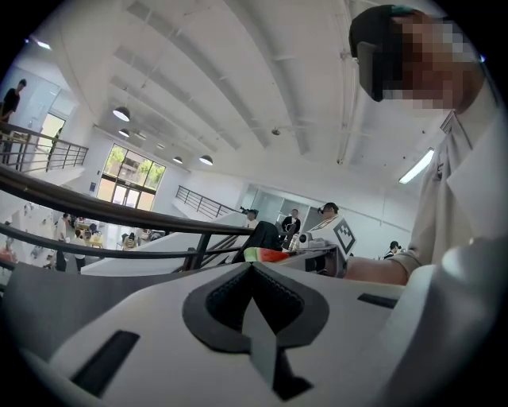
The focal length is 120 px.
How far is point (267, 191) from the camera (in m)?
4.74
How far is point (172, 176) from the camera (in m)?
5.13
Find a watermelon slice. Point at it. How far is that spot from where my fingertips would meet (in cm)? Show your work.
Where the fingertips would meet: pixel (260, 257), depth ≈ 11.0 cm
Watermelon slice: pixel (266, 255), depth ≈ 16.2 cm
Ahead = object depth − fingertip depth = 16.2 − 11.0 = 5.2 cm
Right of the fingertips ≈ 1.3 cm
Down from the fingertips ≈ 2.3 cm
Total distance = √(ahead² + right² + down²) = √(5.2² + 1.3² + 2.3²) = 5.8 cm
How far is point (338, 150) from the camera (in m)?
2.18
